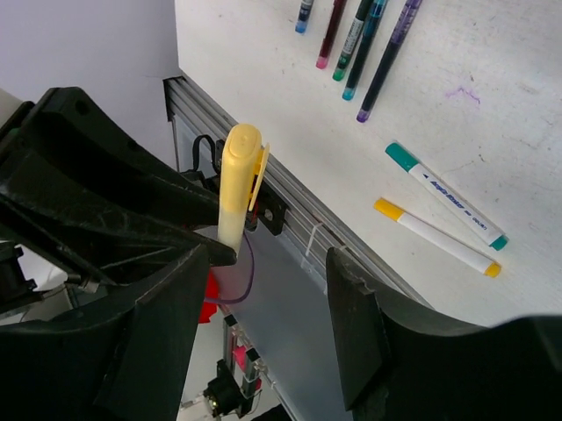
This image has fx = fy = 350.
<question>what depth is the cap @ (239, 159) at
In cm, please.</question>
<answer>Roughly 13.8 cm.</answer>
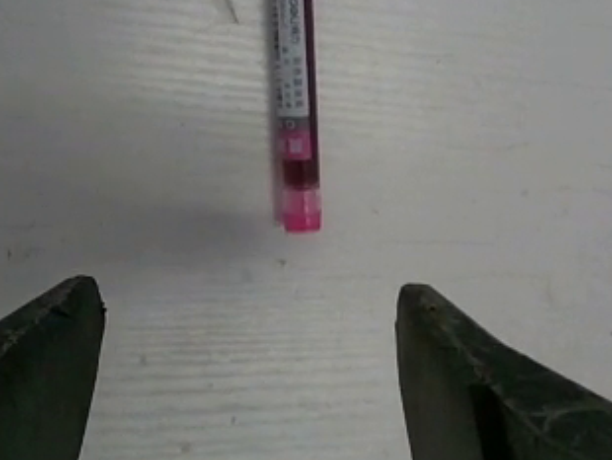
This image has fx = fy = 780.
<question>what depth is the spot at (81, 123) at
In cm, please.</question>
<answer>Roughly 17.8 cm.</answer>
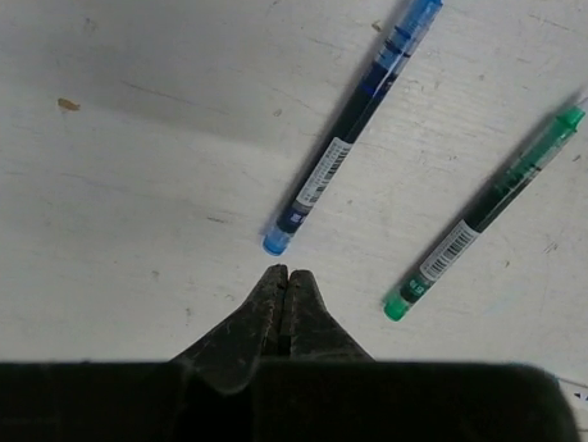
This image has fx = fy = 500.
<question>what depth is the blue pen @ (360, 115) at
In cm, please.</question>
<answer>Roughly 17.0 cm.</answer>
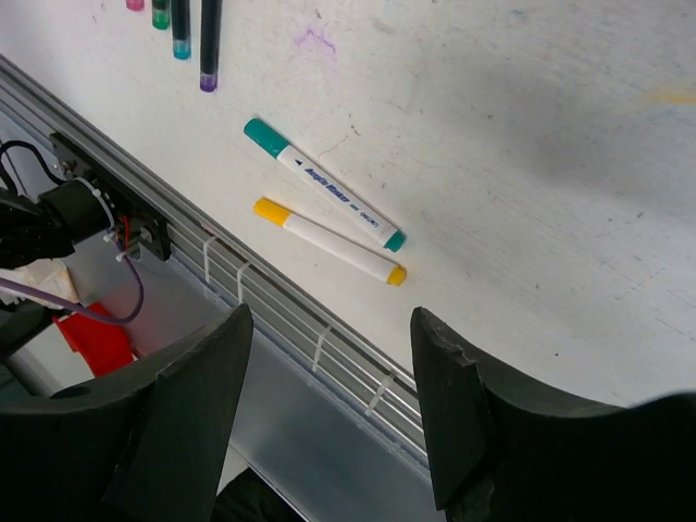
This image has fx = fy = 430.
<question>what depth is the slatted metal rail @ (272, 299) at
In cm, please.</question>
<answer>Roughly 39.9 cm.</answer>
